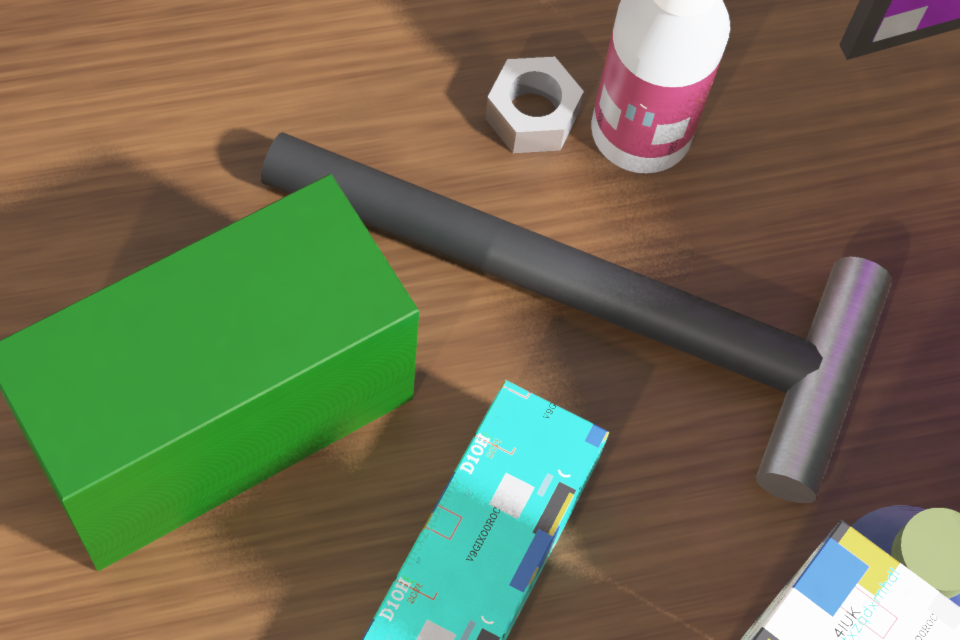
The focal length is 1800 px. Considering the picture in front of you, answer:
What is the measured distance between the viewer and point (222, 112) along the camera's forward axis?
2.749 feet

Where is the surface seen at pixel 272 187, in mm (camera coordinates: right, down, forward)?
(-94, -60, 815)

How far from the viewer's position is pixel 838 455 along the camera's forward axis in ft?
2.591

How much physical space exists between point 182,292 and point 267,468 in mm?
100

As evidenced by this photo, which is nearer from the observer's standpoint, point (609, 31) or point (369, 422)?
point (369, 422)

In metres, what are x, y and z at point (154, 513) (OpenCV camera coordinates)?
(-0.131, 0.078, 0.726)

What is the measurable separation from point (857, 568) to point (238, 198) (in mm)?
364

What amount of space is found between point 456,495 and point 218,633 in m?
0.114

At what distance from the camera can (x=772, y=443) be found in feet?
2.526

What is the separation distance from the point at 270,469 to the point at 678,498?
17.5 cm

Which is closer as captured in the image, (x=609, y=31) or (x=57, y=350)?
(x=57, y=350)

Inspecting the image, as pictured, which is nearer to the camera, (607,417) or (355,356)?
(355,356)

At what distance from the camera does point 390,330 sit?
698 millimetres

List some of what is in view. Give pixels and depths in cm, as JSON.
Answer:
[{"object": "hammer", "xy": [637, 303], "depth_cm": 78.6}]

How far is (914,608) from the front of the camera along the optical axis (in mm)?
568

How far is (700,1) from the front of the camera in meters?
0.724

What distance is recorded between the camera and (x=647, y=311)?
78.5cm

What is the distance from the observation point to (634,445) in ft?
2.578
